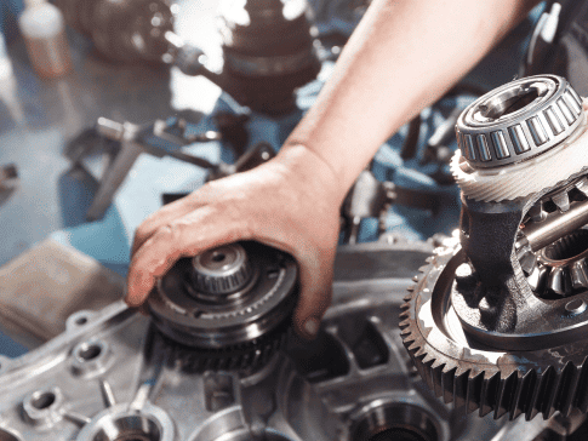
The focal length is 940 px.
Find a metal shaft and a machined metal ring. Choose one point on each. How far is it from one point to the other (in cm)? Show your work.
Metal shaft: pixel (560, 224), depth ≈ 49.5 cm
Machined metal ring: pixel (226, 305), depth ≈ 65.0 cm
Difference in the image plane ≈ 21.5 cm
Depth difference = 65.0 − 49.5 = 15.5 cm
Straight-line distance = √(difference in the image plane² + depth difference²) = √(21.5² + 15.5²) = 26.5 cm
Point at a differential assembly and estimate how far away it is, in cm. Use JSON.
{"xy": [578, 261], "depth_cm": 50.7}
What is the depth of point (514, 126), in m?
0.445
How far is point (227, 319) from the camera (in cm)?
64.1
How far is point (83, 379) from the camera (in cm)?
64.8
